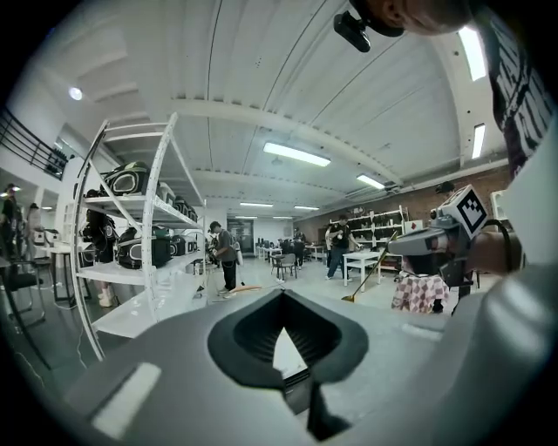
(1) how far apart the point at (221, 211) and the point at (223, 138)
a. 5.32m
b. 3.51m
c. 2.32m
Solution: b
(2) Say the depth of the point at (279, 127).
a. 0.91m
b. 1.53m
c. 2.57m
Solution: b
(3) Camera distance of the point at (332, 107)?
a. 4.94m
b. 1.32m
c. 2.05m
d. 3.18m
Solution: b
